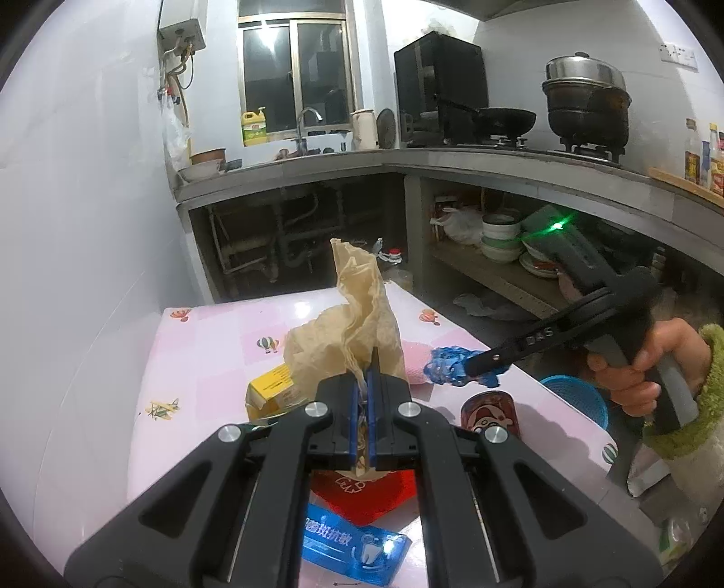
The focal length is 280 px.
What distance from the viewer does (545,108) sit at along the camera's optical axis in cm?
84.1

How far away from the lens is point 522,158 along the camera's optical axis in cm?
55.6

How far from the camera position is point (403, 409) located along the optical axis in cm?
8.2

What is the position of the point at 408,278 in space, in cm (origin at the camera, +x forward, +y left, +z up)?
(127.0, -20.1, 4.2)

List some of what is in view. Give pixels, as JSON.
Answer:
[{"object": "blue toothpaste box", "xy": [353, 547]}]

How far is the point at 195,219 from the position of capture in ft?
3.638

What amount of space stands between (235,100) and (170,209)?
947 mm

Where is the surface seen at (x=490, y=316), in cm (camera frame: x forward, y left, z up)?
(124.8, -60.7, -14.0)

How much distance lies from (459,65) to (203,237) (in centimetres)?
156.9

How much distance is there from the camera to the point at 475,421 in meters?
0.238

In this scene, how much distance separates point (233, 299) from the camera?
164.2cm

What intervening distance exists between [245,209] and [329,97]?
0.972 meters

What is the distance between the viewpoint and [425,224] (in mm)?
1168

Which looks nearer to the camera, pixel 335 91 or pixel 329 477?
pixel 329 477

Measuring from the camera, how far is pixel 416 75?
1.169 metres

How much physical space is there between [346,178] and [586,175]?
1.239m

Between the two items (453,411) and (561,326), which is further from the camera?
(453,411)

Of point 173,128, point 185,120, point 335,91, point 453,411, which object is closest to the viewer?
point 453,411
